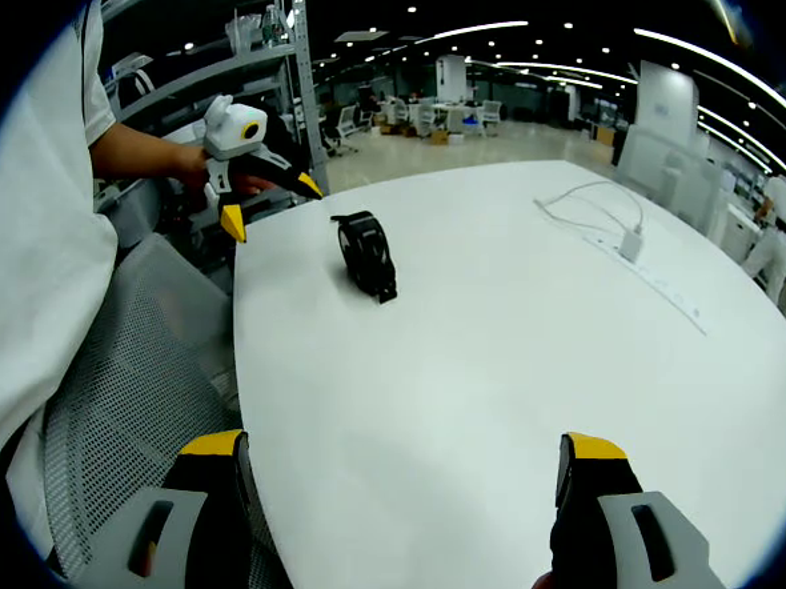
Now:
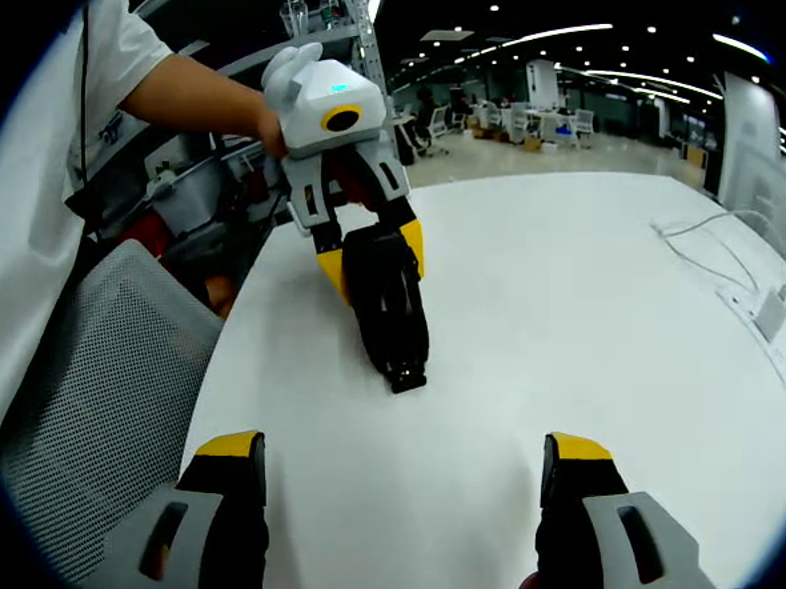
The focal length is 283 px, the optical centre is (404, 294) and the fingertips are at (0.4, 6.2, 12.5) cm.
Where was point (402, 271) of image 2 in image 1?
[380, 234]
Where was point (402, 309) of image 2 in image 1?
[382, 255]
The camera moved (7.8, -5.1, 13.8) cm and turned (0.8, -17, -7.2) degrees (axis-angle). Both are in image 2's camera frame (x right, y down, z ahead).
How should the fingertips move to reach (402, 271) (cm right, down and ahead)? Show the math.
Same point in image 1: (380, 234)
Lens distortion: small
Without the rotation = (380, 234) rotated by (-0.8, 17, 7.2) degrees = (472, 240)
Disparity in x = 472 - 402 = 70 px
Pixels from centre = 472 - 404 = 68 px
Depth = (focal length * move right - pixels from centre * move ahead) / disparity = (283 * 7.8 - 68 * 13.8) / 70 = (2207.4 - 938.4) / 70 = 1269 / 70 = 18.1 cm
Right of the camera = (x - centre x) * depth / focal length = (402 - 404) * 18.1 / 283 = -0.1 cm
Down from the camera = (y - centre y) * depth / focal length = (271 - 294) * 18.1 / 283 = -1.5 cm
From the fingertips = (right, down, depth) - fingertips = (-0.1, -1.5, 18.1) - (0.4, 6.2, 12.5) = (-0.5, -7.7, 5.6) cm
Between the fingers? no
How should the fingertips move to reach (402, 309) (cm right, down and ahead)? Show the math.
Same point in image 1: (382, 255)
Lens distortion: small
Without the rotation = (382, 255) rotated by (-0.8, 17, 7.2) degrees = (472, 261)
Disparity in x = 472 - 402 = 70 px
Pixels from centre = 472 - 404 = 68 px
Depth = (focal length * move right - pixels from centre * move ahead) / disparity = (283 * 7.8 - 68 * 13.8) / 70 = (2207.4 - 938.4) / 70 = 1269 / 70 = 18.1 cm
Right of the camera = (x - centre x) * depth / focal length = (402 - 404) * 18.1 / 283 = -0.1 cm
Down from the camera = (y - centre y) * depth / focal length = (309 - 294) * 18.1 / 283 = 1.0 cm
From the fingertips = (right, down, depth) - fingertips = (-0.1, 1.0, 18.1) - (0.4, 6.2, 12.5) = (-0.5, -5.2, 5.6) cm
Between the fingers? no
